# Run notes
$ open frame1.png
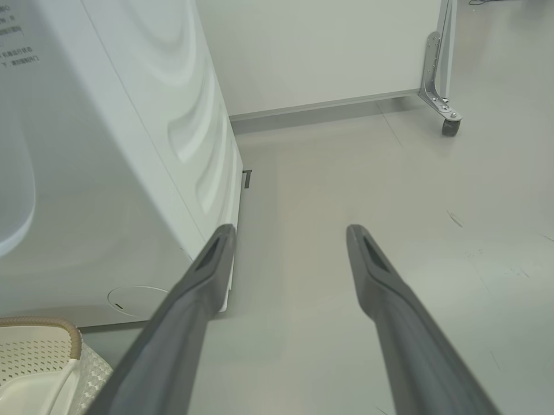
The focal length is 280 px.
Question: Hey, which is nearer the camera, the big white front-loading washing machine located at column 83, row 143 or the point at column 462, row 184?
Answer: The big white front-loading washing machine located at column 83, row 143

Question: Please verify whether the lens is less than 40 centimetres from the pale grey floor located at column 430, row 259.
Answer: Nope

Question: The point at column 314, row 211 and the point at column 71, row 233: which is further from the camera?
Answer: The point at column 314, row 211

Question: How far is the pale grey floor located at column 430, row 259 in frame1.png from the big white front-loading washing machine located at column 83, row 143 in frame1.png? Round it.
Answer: 51 centimetres

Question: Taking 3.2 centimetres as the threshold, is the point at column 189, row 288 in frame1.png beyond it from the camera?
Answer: Yep

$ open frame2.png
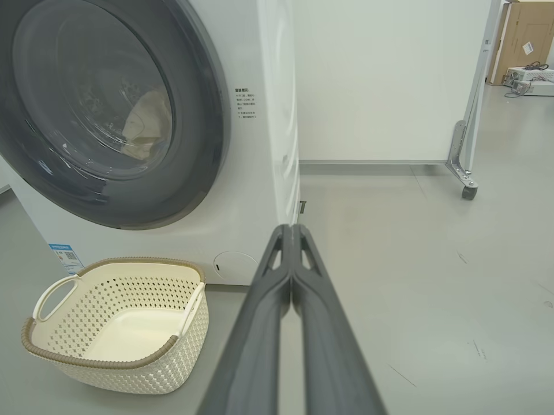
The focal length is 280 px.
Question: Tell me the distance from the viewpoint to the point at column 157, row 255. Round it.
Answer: 62 centimetres

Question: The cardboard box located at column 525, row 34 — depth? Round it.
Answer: 233 centimetres

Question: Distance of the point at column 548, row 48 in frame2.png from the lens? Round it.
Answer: 235 centimetres

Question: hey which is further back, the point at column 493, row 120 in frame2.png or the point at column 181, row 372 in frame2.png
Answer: The point at column 493, row 120 in frame2.png

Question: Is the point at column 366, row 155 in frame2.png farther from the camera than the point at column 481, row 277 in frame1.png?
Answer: Yep

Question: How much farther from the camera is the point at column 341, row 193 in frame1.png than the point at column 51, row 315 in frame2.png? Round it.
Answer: 17 centimetres

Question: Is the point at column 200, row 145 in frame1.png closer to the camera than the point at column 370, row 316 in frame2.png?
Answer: Yep

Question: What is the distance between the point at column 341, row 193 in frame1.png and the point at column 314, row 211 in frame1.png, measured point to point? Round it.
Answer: 8 centimetres

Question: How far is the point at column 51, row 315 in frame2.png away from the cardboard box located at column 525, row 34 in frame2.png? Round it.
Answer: 353 centimetres

